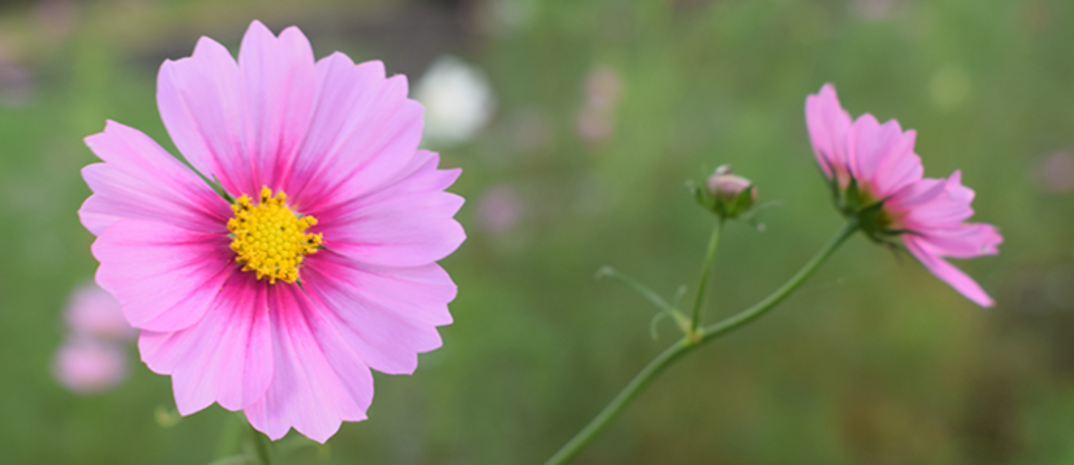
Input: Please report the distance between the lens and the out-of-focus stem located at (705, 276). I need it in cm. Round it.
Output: 18
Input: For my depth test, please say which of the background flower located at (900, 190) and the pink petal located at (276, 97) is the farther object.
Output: background flower
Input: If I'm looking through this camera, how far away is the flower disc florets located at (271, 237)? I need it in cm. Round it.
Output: 17
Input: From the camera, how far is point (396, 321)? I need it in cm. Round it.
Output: 16
